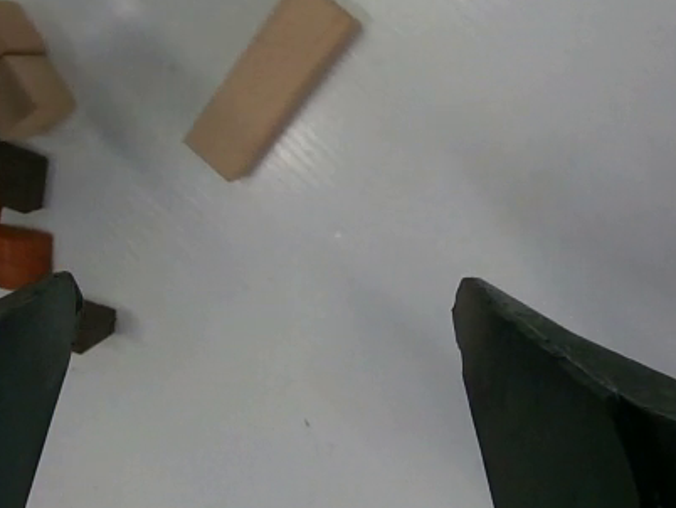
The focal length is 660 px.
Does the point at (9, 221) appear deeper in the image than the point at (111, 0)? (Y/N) Y.
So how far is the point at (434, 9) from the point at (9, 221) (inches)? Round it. 10 in.
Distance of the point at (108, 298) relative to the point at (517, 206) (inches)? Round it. 8 in.
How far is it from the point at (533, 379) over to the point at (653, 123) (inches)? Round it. 7 in.
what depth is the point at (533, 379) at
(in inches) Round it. 4 in.
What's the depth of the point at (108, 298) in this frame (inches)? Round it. 14 in.
